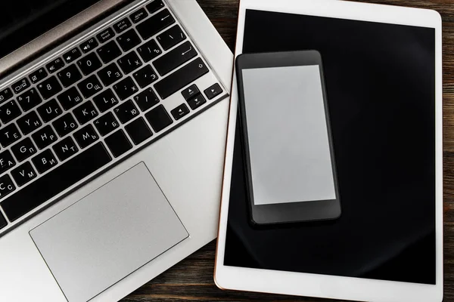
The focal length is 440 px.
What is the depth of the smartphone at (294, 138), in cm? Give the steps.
Edge pixels: (280, 51), (296, 222)
Actual span across the view ≈ 18.4 cm
Apparent span = √((296 - 280)² + (222 - 51)²) = 172 px
Distance = focal length × actual span / apparent span = 440 × 18.4 / 172 = 47.1 cm
